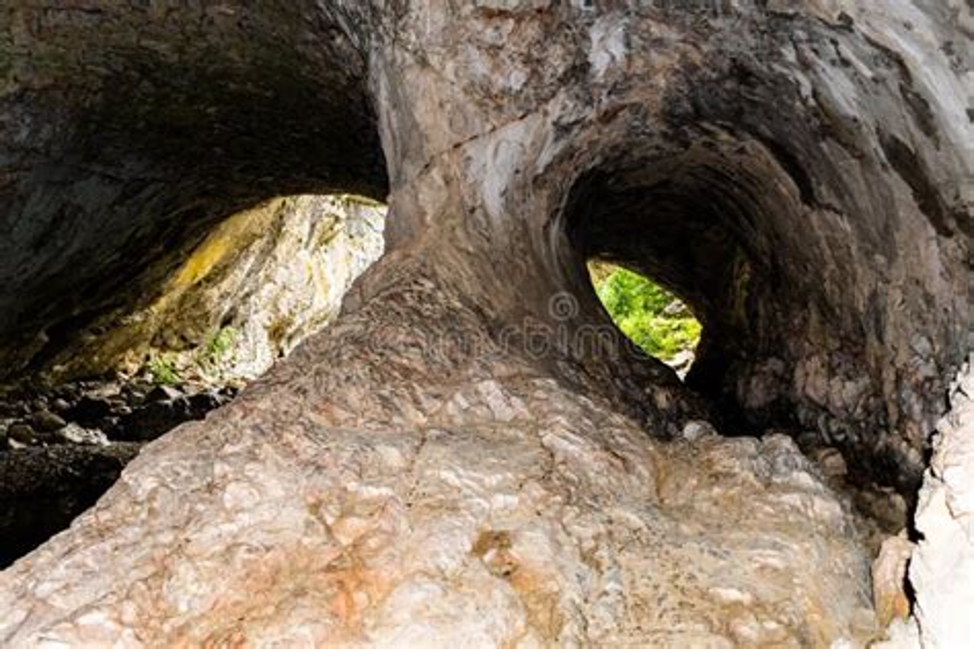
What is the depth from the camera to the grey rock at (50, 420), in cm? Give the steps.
Opposite edges: (32, 420), (66, 422)
Physical size across the view ≈ 28.0 cm
Size in the image = sqrt((66 - 32)^2 + (422 - 420)^2) = 34 px
Focal length ≈ 840 px
Distance = focal length * physical size / size in the image = 840 * 28.0 / 34 = 691.8 cm
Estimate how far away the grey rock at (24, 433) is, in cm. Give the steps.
Opposite edges: (6, 434), (37, 434)
Physical size across the view ≈ 24.2 cm
Size in the image = 37 - 6 = 31 px
Distance = focal length * physical size / size in the image = 840 * 24.2 / 31 = 655.7 cm
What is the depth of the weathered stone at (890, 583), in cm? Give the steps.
Opposite edges: (893, 535), (889, 623)
Physical size across the view ≈ 19.4 cm
Size in the image = sqrt((893 - 889)^2 + (623 - 535)^2) = 88 px
Distance = focal length * physical size / size in the image = 840 * 19.4 / 88 = 185.2 cm
